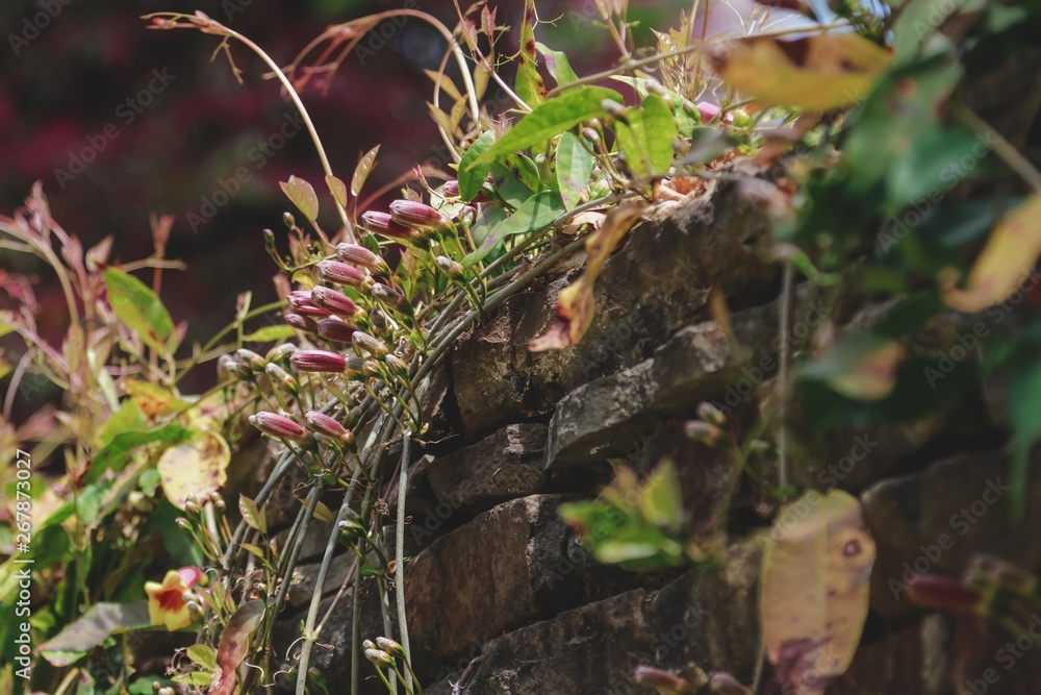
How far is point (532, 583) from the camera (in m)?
1.025
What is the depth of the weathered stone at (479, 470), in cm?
104.1
